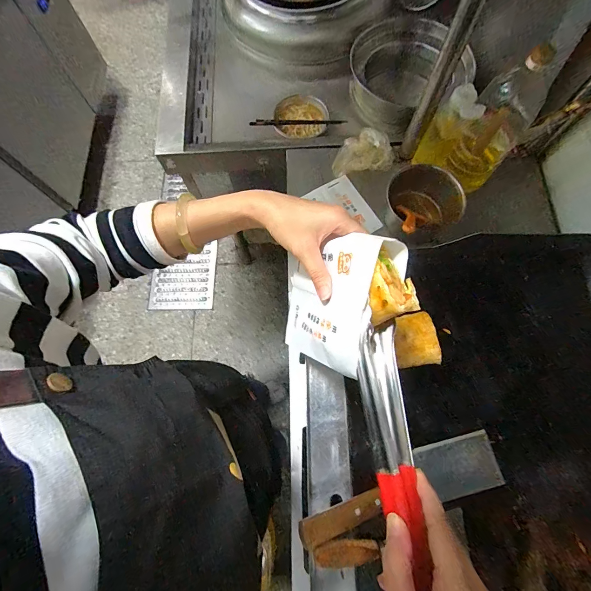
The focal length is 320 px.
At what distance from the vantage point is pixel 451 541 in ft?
0.688

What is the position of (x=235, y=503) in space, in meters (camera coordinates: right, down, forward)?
(-0.055, 0.192, 0.298)

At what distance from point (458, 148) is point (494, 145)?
62 millimetres

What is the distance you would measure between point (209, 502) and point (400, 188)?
66.5 centimetres

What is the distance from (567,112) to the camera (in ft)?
1.824

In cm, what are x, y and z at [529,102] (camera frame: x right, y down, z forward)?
(40.8, -33.6, 56.3)

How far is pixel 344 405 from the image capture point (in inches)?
18.39

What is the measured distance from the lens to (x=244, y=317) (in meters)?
1.438

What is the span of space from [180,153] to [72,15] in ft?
3.622

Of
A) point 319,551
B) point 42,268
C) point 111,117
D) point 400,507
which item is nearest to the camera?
point 400,507

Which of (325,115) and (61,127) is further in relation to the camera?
(61,127)

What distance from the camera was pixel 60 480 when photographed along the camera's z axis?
0.179m

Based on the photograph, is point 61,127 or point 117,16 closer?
point 61,127

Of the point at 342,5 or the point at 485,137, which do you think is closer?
the point at 485,137

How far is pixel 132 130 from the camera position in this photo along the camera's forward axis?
1.726m

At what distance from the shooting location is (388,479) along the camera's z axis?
0.815ft

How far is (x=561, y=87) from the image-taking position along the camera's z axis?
617 millimetres

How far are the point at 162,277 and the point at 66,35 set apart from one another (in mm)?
1052

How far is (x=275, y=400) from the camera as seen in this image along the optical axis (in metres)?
1.384

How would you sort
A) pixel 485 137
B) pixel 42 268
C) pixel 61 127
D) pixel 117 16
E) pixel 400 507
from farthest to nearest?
pixel 117 16, pixel 61 127, pixel 485 137, pixel 42 268, pixel 400 507

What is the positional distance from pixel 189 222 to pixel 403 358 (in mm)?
332

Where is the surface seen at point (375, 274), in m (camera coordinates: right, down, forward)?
(0.066, -0.017, 0.269)

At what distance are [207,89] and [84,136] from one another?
3.037 feet
